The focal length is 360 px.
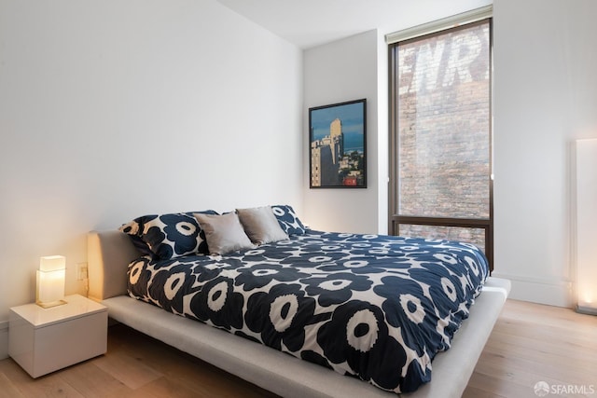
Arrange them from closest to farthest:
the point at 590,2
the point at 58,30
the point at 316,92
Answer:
1. the point at 58,30
2. the point at 590,2
3. the point at 316,92

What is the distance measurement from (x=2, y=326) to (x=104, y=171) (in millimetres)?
1147

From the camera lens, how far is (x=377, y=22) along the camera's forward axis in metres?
3.95

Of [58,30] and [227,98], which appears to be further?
[227,98]

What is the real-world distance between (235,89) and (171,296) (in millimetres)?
2354

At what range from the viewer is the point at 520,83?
333 cm

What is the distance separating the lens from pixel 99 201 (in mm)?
2627

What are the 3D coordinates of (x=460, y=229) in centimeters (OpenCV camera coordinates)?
(178, 34, 392)

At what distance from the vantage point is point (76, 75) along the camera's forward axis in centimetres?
250

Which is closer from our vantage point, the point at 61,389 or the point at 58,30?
the point at 61,389

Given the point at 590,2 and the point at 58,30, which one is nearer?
the point at 58,30

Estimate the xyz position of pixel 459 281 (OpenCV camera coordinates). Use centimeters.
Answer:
(90, 46, 199)

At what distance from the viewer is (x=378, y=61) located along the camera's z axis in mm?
4117

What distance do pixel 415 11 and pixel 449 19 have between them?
1.35ft

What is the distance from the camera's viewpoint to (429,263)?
79.5 inches

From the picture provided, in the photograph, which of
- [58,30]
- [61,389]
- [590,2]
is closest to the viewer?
[61,389]

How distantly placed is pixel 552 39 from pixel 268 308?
3416mm

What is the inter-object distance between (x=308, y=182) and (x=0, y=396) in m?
3.50

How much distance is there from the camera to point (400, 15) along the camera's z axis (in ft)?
12.4

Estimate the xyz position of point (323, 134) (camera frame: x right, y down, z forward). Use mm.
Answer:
(311, -809, 4488)

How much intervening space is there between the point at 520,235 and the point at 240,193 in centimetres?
277

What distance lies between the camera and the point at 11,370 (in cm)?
204

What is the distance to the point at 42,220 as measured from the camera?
2338 millimetres
